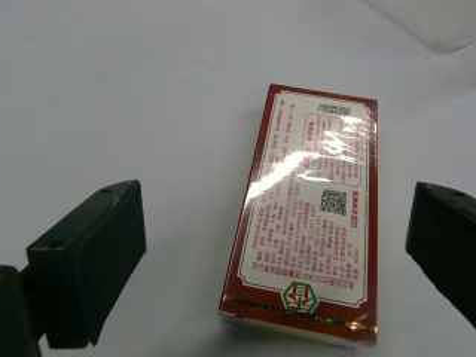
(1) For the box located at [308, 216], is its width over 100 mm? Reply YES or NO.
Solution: NO
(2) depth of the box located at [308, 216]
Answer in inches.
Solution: Looking through the camera, the box located at [308, 216] is about 5.3 in away.
